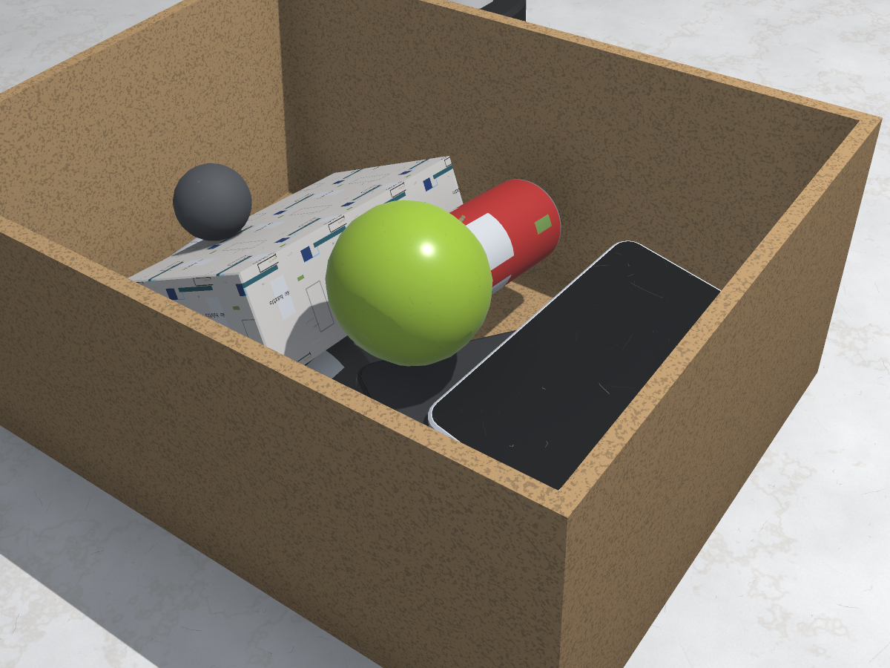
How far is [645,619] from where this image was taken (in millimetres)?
504

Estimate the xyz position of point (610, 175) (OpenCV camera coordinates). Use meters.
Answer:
(0.098, -0.093, 0.644)

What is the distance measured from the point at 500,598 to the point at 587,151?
1.048 feet

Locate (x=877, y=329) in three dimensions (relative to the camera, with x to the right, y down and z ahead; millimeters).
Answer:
(266, -3, 672)

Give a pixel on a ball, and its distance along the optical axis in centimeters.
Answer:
(212,202), 58.6 centimeters

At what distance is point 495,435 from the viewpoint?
0.506m

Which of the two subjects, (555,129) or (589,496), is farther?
(555,129)

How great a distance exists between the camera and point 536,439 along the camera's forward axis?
504 millimetres

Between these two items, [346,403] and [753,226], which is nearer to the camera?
[346,403]

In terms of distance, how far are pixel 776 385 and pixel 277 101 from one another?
1.301ft

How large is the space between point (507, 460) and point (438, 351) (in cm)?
5.9

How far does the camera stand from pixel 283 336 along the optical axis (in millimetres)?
548

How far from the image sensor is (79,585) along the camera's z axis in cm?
54.9

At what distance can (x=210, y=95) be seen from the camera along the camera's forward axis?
0.704 m

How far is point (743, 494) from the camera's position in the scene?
1.894 ft

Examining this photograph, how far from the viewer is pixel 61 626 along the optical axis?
1.742 ft

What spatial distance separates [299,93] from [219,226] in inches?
8.19

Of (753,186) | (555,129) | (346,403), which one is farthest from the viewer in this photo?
(555,129)
